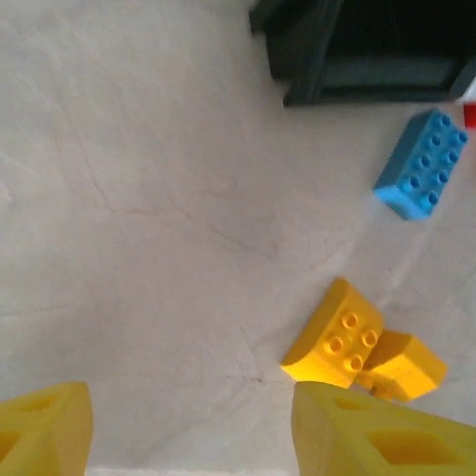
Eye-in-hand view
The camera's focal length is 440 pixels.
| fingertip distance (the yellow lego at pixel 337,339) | 0.160 m |
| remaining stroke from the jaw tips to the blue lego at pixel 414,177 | 0.176 m |
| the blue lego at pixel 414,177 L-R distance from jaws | 0.132 m right |
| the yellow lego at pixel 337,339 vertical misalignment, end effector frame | 0.077 m down |
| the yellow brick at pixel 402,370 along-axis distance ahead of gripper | 0.114 m |
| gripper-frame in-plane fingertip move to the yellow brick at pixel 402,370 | 0.116 m right / 0.096 m down |
